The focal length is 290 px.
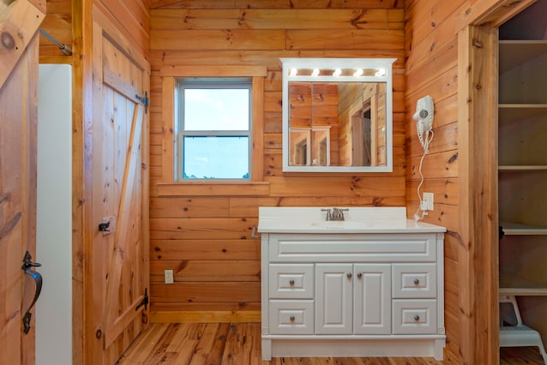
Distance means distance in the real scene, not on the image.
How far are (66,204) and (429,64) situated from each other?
8.00 ft

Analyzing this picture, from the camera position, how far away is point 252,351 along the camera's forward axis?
2.02 m

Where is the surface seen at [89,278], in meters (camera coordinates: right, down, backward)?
(-0.98, 0.51, -1.55)

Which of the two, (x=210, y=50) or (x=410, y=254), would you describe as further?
(x=210, y=50)

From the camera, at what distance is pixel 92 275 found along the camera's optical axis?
1.56 metres

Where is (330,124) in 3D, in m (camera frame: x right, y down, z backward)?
(0.46, -0.47, -2.37)

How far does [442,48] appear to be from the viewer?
1915 millimetres

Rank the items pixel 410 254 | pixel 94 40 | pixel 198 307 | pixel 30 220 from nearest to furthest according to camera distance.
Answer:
pixel 30 220 < pixel 94 40 < pixel 410 254 < pixel 198 307

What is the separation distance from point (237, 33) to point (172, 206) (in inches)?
60.9

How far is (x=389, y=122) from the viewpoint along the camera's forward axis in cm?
242

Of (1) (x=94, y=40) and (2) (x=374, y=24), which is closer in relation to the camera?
(1) (x=94, y=40)

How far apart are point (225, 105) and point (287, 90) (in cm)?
57

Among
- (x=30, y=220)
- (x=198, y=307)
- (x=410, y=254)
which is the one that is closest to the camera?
(x=30, y=220)

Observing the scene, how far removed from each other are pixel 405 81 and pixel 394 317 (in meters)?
1.85

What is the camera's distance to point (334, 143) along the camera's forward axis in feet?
7.84

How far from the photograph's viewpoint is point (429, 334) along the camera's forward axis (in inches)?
75.6

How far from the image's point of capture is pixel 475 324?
1.65 meters

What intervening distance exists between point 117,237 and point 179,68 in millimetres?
1441

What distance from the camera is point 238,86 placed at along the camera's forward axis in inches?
101

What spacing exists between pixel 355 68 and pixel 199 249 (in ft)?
6.50

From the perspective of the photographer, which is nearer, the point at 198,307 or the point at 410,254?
the point at 410,254

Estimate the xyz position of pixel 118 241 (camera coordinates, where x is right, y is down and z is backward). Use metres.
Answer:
(-1.02, 0.39, -1.93)

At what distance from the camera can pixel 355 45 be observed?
8.09 feet
